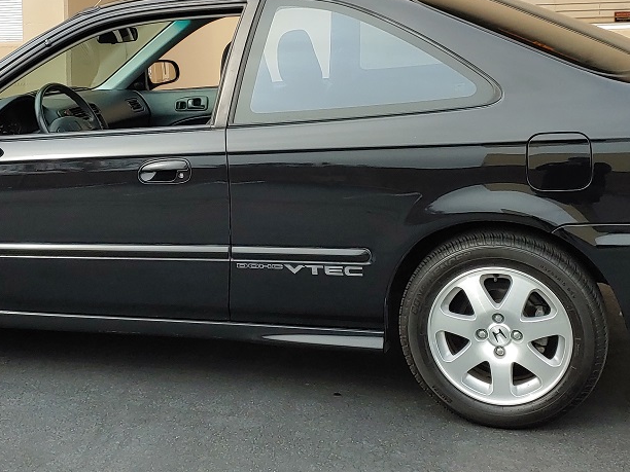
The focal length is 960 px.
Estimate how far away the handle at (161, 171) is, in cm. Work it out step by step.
Endpoints: (137, 172), (190, 171)
Actual size ≈ 16.8 cm
Apparent size = √((190 - 137)² + (172 - 171)²) = 53 px
Distance = focal length × actual size / apparent size = 960 × 16.8 / 53 = 304.3 cm
